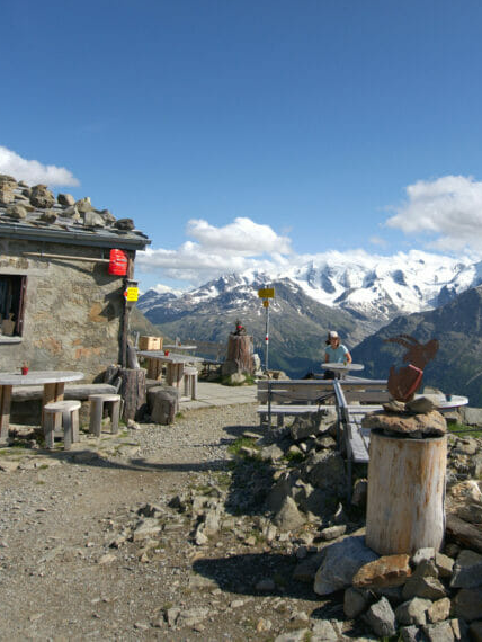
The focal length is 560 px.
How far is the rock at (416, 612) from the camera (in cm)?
477.7
